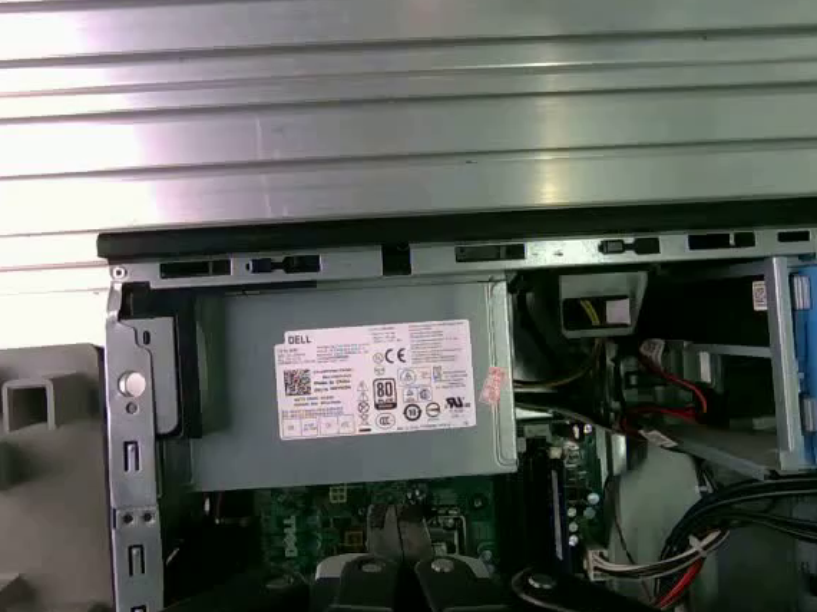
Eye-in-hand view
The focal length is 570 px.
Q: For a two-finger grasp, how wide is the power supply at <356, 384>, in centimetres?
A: Just about 7.6 cm.
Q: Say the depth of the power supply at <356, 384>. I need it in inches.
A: Its depth is about 8.8 in.
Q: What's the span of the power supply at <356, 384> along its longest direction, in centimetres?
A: Looks like 11.2 cm.
